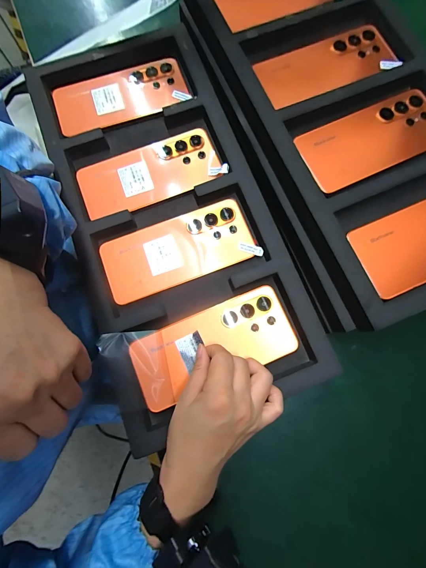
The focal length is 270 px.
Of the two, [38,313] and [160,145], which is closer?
[38,313]

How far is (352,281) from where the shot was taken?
0.840 feet

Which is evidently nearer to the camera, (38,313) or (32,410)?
(32,410)

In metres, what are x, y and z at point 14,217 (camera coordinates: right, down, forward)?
(-0.118, -0.040, 0.159)

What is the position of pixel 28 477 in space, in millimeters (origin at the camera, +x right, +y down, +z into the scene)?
(-132, 138, 191)

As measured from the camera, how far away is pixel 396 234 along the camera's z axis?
0.277 metres

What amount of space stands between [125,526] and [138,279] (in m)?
0.221

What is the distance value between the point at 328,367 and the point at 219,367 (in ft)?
0.391

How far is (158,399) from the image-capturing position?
0.907 ft

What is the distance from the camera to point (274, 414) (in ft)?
0.799

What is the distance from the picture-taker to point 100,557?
20.3 centimetres

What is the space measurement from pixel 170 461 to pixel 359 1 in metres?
0.548

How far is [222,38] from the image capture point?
0.311 m

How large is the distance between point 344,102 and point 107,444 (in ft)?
3.828

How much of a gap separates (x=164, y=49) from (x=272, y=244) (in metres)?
0.301

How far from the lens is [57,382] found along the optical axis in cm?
18.0

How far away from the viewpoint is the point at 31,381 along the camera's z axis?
168 millimetres

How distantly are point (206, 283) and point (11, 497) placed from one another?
23.0cm

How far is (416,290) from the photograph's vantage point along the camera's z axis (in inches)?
10.24

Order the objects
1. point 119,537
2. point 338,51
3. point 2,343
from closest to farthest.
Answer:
point 2,343 < point 119,537 < point 338,51

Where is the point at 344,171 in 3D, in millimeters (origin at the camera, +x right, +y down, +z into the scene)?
(145, -124, 296)

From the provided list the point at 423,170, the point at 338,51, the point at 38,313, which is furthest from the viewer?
the point at 338,51

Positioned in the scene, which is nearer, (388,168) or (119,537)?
(119,537)
